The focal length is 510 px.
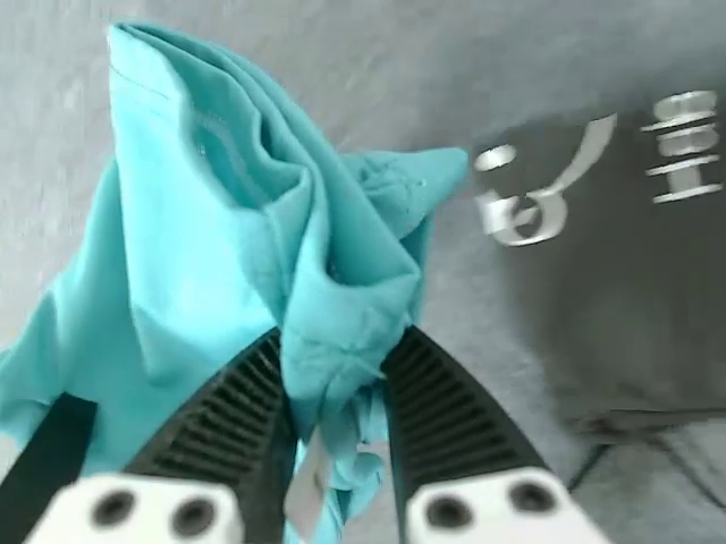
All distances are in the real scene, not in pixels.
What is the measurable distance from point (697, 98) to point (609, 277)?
8.5 cm

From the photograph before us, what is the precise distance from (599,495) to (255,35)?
12.33 inches

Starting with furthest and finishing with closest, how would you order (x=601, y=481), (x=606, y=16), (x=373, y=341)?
(x=601, y=481)
(x=606, y=16)
(x=373, y=341)

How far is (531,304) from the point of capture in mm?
266

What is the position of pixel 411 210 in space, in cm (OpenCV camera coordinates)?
(1.5, -1.5, 13.9)

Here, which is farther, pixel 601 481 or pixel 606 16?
pixel 601 481

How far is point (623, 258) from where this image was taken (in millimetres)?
240

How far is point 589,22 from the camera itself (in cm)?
24.2

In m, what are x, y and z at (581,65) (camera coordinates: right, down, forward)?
(0.107, -0.095, 0.246)

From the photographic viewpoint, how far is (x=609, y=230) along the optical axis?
24.0 centimetres

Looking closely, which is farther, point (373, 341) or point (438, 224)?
point (438, 224)

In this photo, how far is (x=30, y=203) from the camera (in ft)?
1.175

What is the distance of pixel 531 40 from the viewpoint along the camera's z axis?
0.819 ft

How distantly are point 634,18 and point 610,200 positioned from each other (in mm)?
84

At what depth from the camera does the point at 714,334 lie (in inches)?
9.16

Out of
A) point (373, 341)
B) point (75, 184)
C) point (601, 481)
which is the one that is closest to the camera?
point (373, 341)

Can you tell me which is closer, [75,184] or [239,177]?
[239,177]

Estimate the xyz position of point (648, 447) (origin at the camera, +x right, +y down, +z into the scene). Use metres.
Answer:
(0.148, 0.093, 0.262)

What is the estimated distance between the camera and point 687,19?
0.757 feet

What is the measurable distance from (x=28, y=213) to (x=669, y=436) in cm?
41.6

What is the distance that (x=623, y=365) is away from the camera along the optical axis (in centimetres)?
24.9

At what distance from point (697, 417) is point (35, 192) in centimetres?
41.8

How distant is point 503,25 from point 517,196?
0.084m
